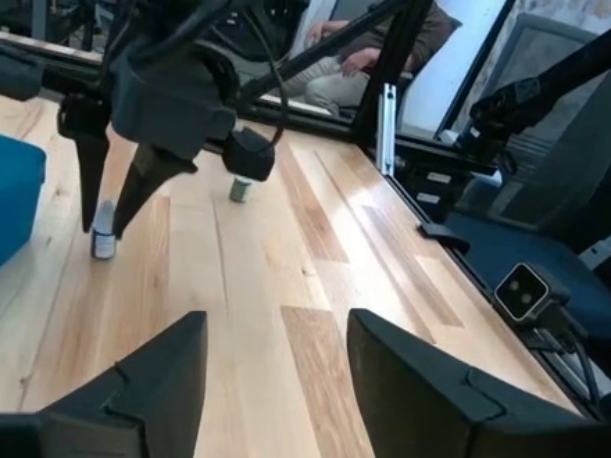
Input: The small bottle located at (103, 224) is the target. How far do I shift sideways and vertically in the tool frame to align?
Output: left 113 millimeters; down 38 millimeters
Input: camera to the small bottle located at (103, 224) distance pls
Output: 334 millimeters
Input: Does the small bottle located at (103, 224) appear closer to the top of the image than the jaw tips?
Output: yes
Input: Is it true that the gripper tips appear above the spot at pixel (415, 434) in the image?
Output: yes
